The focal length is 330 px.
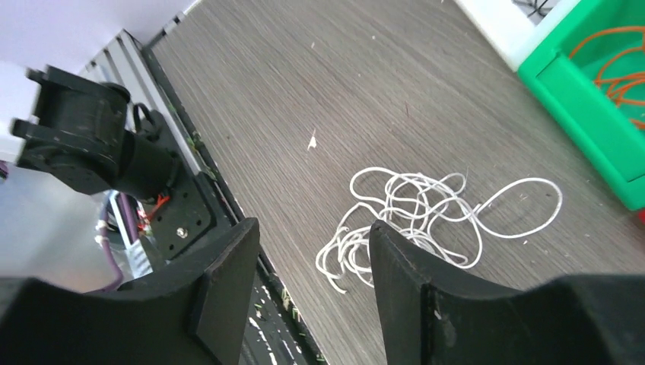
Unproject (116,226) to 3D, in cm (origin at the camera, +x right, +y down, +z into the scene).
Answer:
(-24.6, 4.8, 39.8)

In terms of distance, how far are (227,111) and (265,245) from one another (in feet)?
0.568

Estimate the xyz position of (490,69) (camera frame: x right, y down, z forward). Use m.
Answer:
(0.148, -0.101, 0.281)

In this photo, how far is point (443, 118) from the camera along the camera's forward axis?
28.3 cm

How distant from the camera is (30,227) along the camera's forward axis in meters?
0.464

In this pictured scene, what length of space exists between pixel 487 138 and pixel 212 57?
34.6 centimetres

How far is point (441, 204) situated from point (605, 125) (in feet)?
0.370

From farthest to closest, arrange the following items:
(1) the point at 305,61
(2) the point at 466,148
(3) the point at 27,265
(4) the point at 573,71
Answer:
(3) the point at 27,265
(1) the point at 305,61
(2) the point at 466,148
(4) the point at 573,71

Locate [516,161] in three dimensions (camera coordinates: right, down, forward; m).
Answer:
(0.152, -0.019, 0.250)

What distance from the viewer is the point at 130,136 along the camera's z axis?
12.72 inches

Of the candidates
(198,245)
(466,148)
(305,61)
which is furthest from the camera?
(305,61)

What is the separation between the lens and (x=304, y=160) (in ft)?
1.063

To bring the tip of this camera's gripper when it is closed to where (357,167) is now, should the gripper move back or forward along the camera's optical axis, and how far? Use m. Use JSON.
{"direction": "forward", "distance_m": 0.151}

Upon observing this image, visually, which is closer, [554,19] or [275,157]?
[554,19]

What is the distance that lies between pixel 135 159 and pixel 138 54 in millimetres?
276

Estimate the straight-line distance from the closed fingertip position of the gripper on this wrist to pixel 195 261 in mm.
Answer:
64

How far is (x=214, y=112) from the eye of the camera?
395 mm

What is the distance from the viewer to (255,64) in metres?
0.393

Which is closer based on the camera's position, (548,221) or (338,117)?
(548,221)

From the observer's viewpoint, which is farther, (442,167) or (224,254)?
(442,167)

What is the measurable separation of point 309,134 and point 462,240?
172 mm

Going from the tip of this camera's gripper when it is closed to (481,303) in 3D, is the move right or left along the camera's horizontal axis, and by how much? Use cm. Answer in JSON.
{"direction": "right", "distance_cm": 2.7}

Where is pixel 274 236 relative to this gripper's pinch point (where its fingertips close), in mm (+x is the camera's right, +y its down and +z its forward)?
(-38, 29, 161)

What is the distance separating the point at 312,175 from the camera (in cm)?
31.5

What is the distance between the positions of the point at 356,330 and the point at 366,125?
0.589 feet

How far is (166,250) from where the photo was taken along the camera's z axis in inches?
13.56

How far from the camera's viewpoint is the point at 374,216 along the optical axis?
280 millimetres
